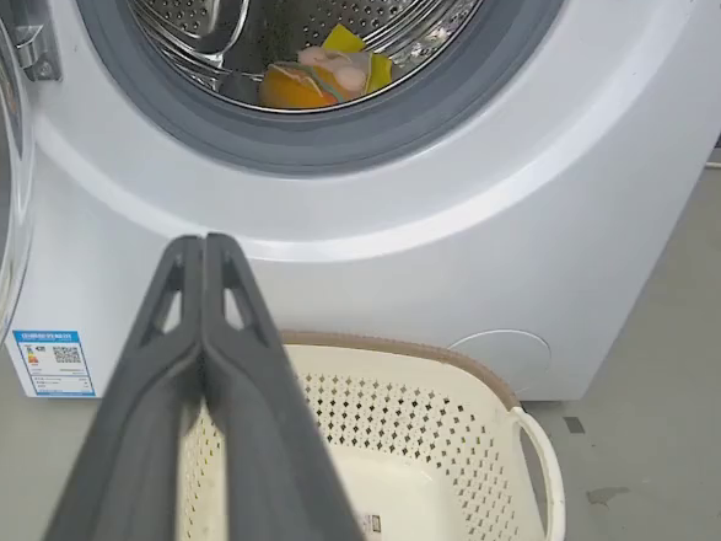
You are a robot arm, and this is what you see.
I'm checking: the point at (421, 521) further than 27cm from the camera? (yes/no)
yes
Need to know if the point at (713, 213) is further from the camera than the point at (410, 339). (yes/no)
yes
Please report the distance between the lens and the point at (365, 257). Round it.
54cm
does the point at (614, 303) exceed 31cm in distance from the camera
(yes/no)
yes
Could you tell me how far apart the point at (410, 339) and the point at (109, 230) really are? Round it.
31cm
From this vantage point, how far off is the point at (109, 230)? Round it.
48cm
